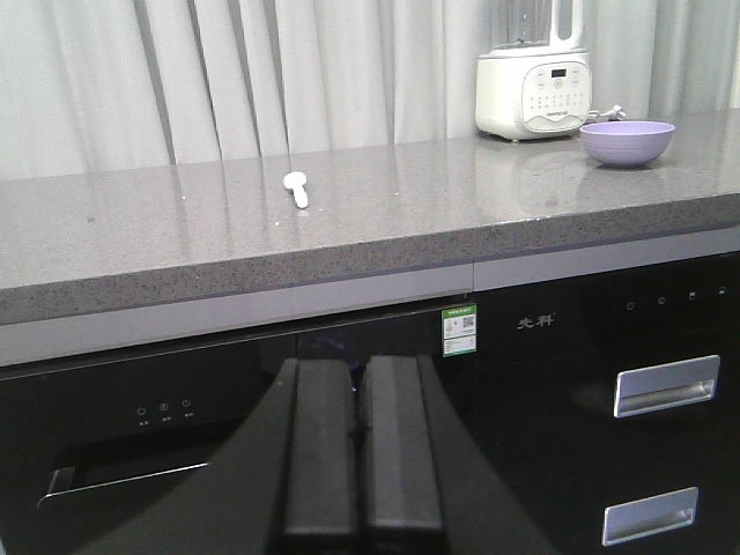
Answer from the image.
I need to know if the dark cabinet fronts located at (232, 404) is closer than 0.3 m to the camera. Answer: No
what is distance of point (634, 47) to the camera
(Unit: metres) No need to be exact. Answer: 1.31 m
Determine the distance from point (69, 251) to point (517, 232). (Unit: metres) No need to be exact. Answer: 0.53 m
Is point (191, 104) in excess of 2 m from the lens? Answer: No
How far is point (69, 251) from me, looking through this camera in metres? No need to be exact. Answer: 0.68 m
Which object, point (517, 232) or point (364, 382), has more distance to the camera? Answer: Point (517, 232)
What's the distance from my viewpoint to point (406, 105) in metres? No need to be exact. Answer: 1.24 m
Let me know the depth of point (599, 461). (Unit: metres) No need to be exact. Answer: 0.84 m
